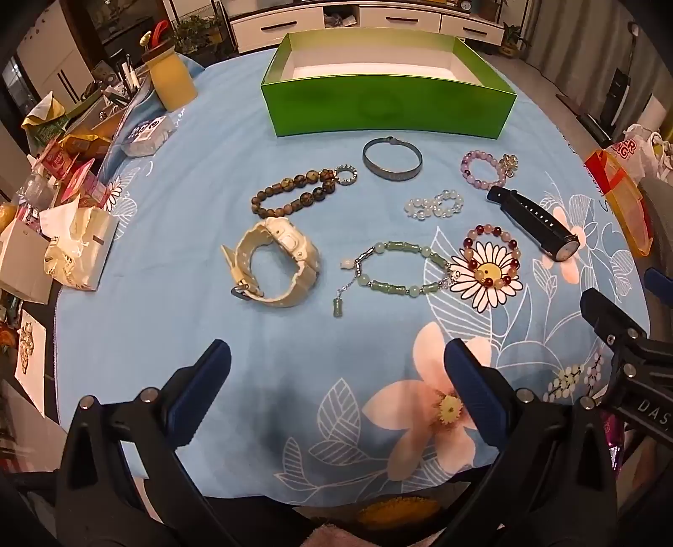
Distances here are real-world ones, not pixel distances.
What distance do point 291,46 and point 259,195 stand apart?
0.296 metres

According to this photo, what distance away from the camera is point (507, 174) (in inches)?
8.92

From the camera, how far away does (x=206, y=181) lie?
245 mm

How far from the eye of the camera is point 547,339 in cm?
15.7

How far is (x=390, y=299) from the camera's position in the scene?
0.184 m

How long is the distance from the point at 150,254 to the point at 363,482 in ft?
0.899

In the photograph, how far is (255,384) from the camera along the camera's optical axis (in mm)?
163

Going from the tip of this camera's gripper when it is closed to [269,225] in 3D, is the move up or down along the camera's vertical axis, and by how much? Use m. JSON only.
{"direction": "up", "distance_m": 0.063}

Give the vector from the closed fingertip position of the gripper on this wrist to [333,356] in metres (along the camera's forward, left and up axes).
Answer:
(0.039, 0.002, -0.027)

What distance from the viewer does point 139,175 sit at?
267 millimetres

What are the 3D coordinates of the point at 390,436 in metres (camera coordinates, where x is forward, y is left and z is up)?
(0.143, -0.036, -0.114)

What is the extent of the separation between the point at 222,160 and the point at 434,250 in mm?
241

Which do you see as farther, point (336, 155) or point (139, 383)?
point (336, 155)

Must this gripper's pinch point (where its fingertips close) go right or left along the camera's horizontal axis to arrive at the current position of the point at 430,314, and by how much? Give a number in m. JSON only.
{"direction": "right", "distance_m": 0.069}

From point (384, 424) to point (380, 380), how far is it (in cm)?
3.2

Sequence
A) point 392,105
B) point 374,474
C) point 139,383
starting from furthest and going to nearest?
point 392,105 > point 139,383 > point 374,474

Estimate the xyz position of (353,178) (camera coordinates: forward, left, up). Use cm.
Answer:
(22.6, -1.6, 8.0)

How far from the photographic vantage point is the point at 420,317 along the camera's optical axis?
0.580ft

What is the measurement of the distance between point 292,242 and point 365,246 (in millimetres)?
65

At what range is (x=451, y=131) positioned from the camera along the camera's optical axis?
252mm

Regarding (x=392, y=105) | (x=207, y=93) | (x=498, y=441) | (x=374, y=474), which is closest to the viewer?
(x=498, y=441)

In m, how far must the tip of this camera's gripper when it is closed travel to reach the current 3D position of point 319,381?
0.055

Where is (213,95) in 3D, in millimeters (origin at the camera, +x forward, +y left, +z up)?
(335, 211, 293)

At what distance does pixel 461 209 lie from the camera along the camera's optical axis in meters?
0.208

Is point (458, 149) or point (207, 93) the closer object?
point (458, 149)

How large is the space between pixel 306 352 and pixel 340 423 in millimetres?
56

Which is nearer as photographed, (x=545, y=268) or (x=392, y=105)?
(x=545, y=268)
